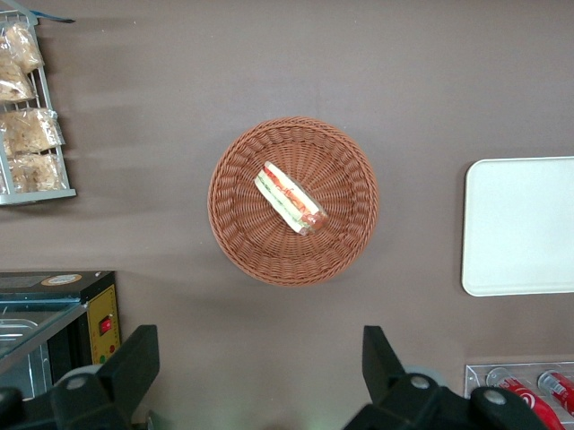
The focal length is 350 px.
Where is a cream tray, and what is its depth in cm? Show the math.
Position in the image: (520, 224)
Opposite edges: (517, 159), (517, 294)
Size in the image = 294 - 159 = 135 px
True size ~ 25.3 cm
Distance = focal length * true size / size in the image = 350 * 25.3 / 135 = 65.6 cm
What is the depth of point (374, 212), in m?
0.570
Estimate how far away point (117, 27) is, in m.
0.570
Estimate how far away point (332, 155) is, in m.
0.589
